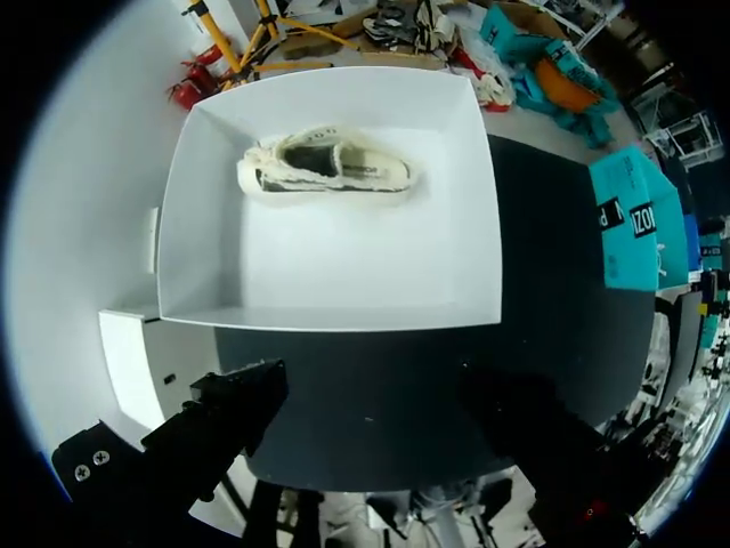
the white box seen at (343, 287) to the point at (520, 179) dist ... 36 centimetres
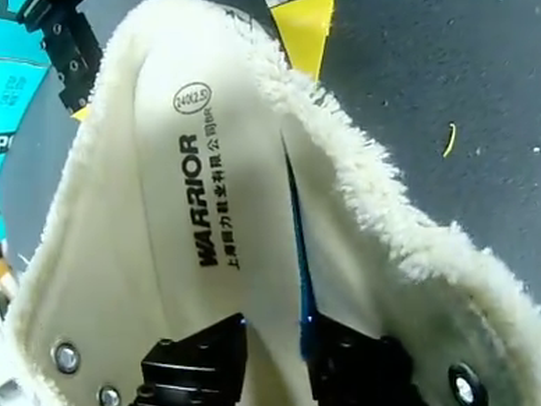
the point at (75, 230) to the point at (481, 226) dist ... 14 centimetres
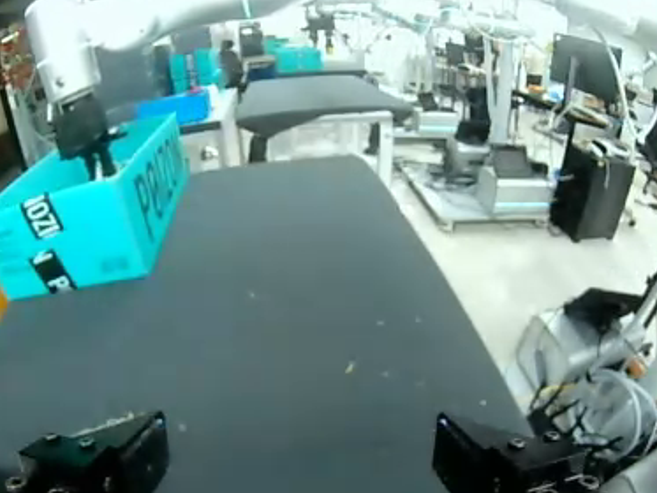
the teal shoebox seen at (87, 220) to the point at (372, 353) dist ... 40 centimetres
